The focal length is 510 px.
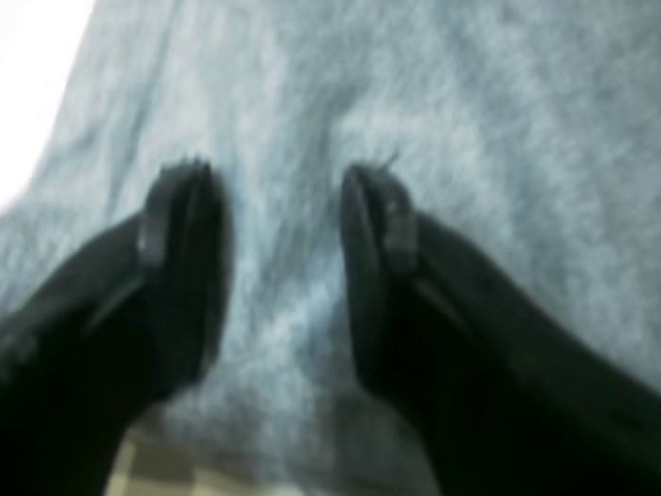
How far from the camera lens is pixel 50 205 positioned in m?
0.112

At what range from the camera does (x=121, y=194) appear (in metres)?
0.114

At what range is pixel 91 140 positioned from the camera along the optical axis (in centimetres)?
11.5

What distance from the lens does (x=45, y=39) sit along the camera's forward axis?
124 mm

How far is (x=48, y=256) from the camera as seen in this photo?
4.33 inches

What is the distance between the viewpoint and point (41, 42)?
0.124 metres

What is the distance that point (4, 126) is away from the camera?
11.9cm
